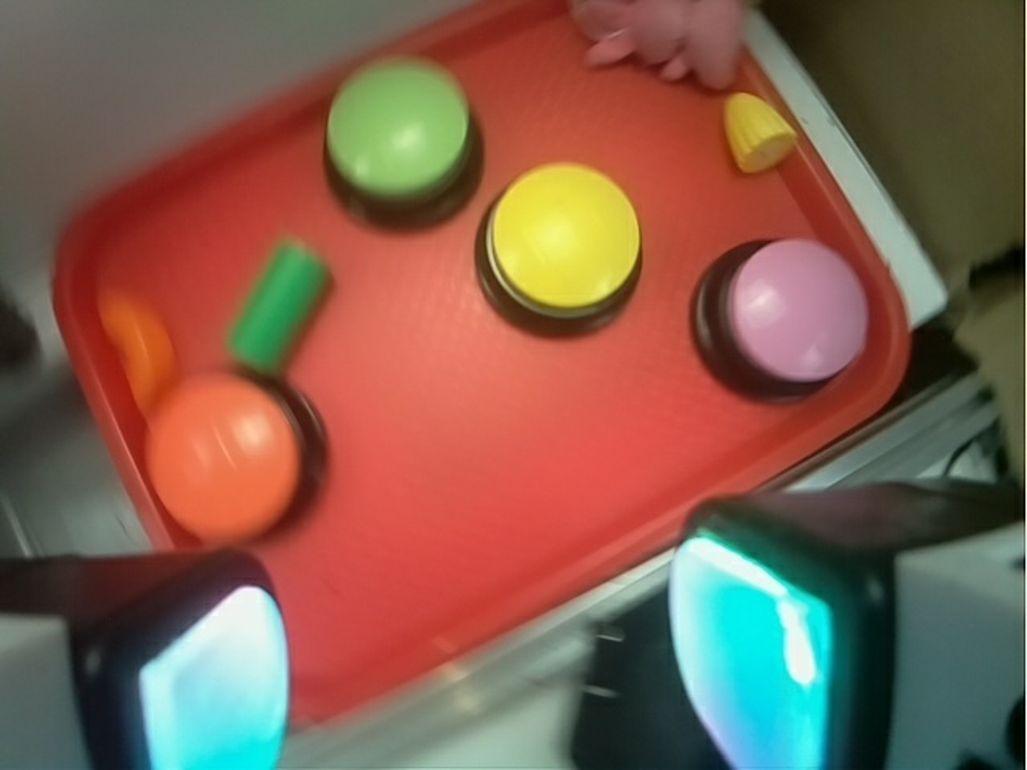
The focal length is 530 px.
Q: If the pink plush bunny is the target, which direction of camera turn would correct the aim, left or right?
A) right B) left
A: A
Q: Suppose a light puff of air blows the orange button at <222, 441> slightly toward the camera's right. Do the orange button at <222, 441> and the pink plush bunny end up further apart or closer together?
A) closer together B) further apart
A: A
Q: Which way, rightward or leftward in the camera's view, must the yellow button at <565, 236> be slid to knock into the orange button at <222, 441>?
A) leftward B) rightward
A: A
